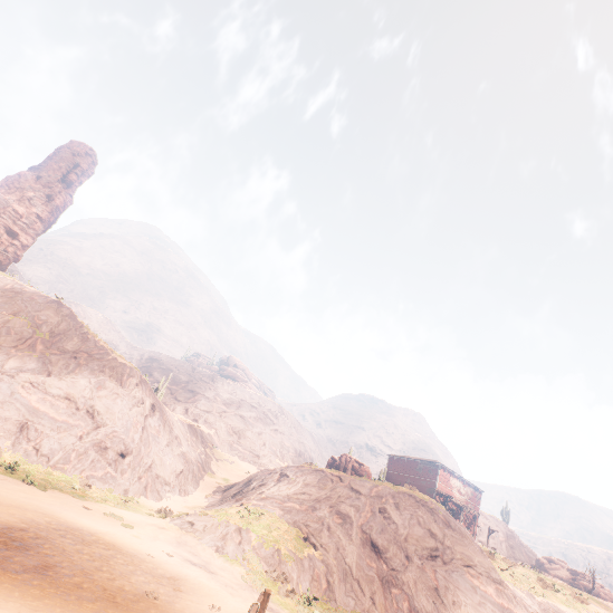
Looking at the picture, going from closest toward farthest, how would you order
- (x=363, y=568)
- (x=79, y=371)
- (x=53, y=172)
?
1. (x=363, y=568)
2. (x=79, y=371)
3. (x=53, y=172)

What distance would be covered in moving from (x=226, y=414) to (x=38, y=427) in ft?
125

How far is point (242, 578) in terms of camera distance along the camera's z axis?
16755 millimetres

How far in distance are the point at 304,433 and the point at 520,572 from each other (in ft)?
142

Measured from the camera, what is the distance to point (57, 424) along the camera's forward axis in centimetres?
2554

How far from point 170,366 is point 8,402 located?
43.5 meters

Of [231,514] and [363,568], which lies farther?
[231,514]

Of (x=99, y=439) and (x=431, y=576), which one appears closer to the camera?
(x=431, y=576)

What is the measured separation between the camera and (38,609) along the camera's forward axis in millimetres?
7684

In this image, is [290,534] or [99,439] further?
[99,439]

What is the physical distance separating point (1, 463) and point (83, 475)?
17.1 feet

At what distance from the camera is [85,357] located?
104ft

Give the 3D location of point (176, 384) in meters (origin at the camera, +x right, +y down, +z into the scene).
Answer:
(-23.13, 14.23, 63.77)

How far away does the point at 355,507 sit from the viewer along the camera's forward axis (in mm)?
26346

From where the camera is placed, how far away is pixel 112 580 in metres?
10.8

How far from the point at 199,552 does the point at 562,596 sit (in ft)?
97.8

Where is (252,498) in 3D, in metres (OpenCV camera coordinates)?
(-4.26, 15.44, 28.02)

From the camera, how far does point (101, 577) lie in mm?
10616

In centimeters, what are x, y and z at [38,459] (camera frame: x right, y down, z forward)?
(-1719, 991, 2282)

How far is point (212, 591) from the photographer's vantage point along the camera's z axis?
13.6 meters

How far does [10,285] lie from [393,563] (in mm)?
43692

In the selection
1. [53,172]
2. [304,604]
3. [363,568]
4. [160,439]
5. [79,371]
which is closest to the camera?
[304,604]

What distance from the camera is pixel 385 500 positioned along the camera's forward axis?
27338 mm
